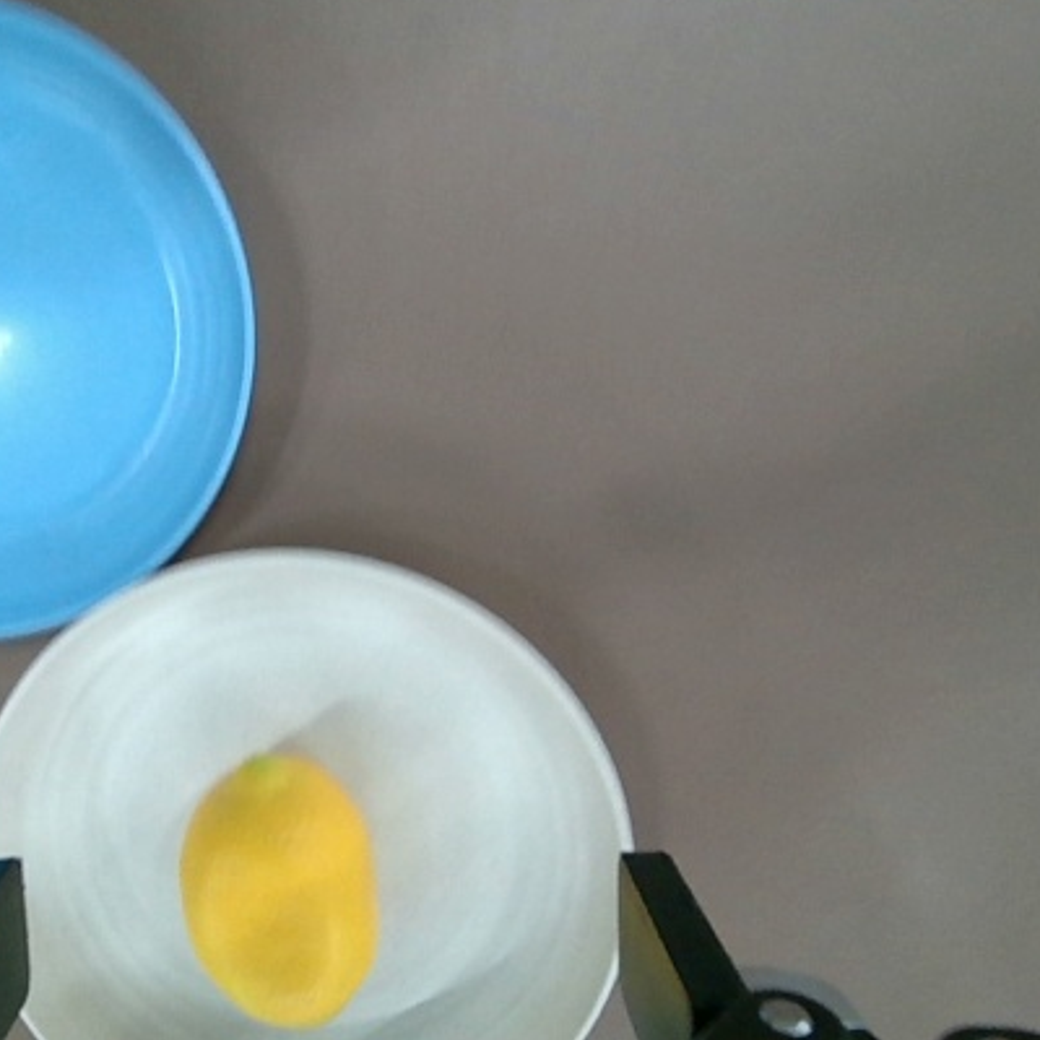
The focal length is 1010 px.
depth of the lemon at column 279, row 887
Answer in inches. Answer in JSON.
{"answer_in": 11.8}
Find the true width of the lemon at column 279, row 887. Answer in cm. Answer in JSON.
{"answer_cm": 6.0}
